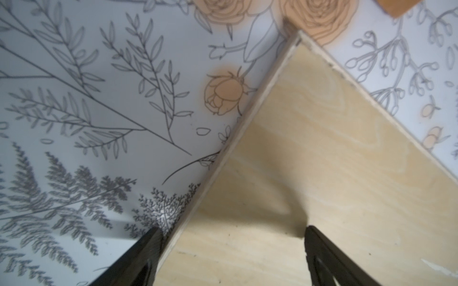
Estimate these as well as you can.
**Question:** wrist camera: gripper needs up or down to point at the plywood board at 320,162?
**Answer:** up

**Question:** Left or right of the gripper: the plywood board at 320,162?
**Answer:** right

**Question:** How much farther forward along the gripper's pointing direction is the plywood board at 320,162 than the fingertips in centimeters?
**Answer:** 1.5

